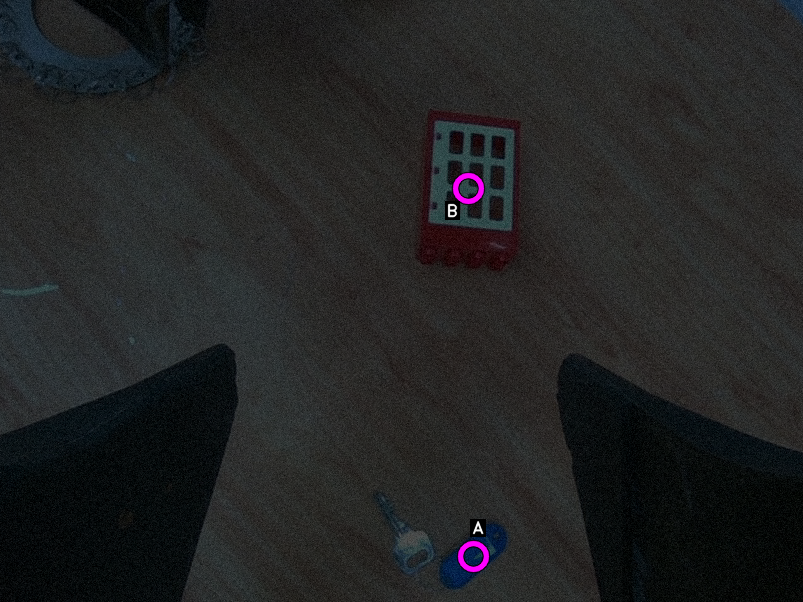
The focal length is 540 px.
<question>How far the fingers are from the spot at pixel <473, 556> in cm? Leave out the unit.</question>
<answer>22.8</answer>
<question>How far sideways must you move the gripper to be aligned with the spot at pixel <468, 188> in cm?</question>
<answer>right: 3.8</answer>
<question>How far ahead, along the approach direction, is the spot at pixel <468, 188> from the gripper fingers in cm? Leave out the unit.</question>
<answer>19.6</answer>
